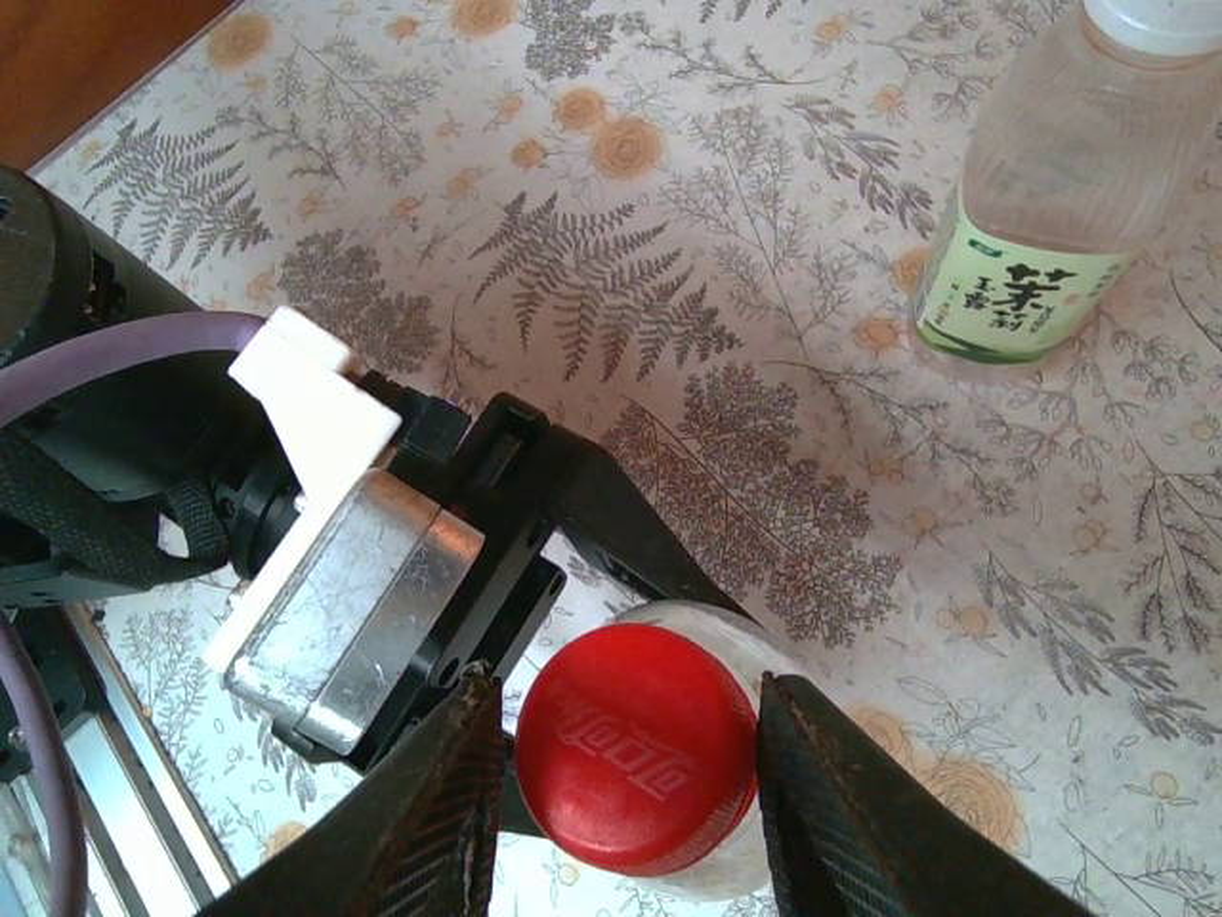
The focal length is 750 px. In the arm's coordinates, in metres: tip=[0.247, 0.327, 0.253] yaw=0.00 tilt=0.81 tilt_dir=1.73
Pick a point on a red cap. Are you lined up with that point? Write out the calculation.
Red cap: at (640, 736)
Where the gripper would land if lowered straight down: (629, 714)
Offset right in the picture ≈ 0.002 m
Offset up in the picture ≈ -0.003 m
Picture right, in the arm's axes = (cos(yaw), sin(yaw)) = (cos(0.00), sin(0.00)) = (1.000, 0.000)
Picture up, in the arm's axes = (-sin(yaw), cos(yaw)) = (0.000, 1.000)
Move = offset right * picture right + offset up * picture up = 0.002 * (1.000, 0.000) + (-0.003) * (0.000, 1.000) = (0.002, -0.003) m
Goal = tip + move = (0.247, 0.327) + (0.002, -0.003) = (0.249, 0.324) m
Length of the move = sqrt(0.002^2 + (-0.003)^2) = 0.004 m
Lined up (within 0.02 m)? 0.004 < 0.02, so yes
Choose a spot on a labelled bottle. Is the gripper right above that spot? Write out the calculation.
Labelled bottle: at (1041, 211)
Where the gripper would land if lowered straight down: (629, 714)
Offset right in the picture ≈ 0.111 m
Offset up in the picture ≈ 0.141 m
Picture right, in the arm's axes = (cos(yaw), sin(yaw)) = (cos(0.00), sin(0.00)) = (1.000, 0.000)
Picture up, in the arm's axes = (-sin(yaw), cos(yaw)) = (0.000, 1.000)
Move = offset right * picture right + offset up * picture up = 0.111 * (1.000, 0.000) + 0.141 * (0.000, 1.000) = (0.111, 0.141) m
Goal = tip + move = (0.247, 0.327) + (0.111, 0.141) = (0.358, 0.468) m
Length of the move = sqrt(0.111^2 + 0.141^2) = 0.179 m
Lined up (within 0.02 m)? 0.179 >= 0.02, so no
